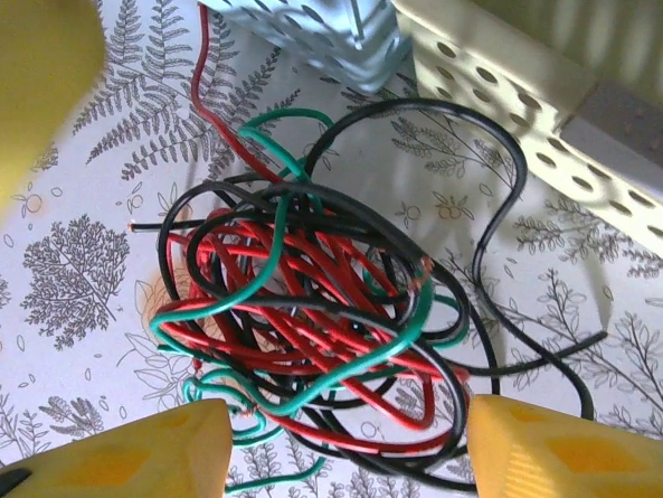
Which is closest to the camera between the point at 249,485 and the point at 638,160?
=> the point at 638,160
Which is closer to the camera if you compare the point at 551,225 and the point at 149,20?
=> the point at 551,225
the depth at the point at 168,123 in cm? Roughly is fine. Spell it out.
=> twenty-one centimetres
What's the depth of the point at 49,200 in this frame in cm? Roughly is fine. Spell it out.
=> twenty-two centimetres
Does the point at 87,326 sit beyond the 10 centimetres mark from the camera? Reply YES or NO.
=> YES
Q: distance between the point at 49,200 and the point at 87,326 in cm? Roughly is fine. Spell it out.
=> seven centimetres
